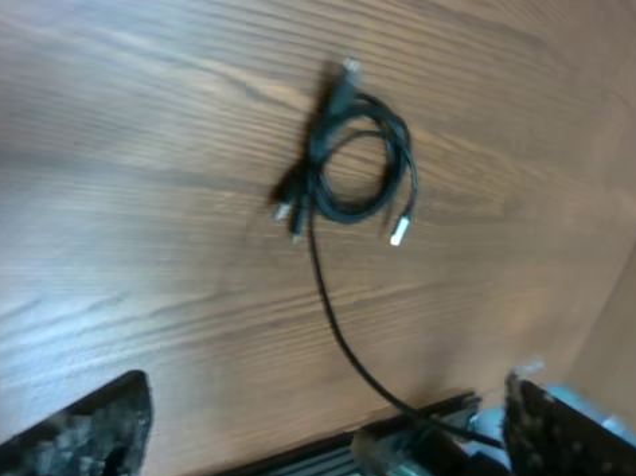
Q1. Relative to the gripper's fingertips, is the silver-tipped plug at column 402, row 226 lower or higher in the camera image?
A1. higher

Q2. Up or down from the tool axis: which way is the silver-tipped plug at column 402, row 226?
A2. down

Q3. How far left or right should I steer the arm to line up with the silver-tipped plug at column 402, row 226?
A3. 6.9 centimetres to the right

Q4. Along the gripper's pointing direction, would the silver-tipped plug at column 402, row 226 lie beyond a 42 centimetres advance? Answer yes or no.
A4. no

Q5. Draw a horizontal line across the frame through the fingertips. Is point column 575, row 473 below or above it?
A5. below

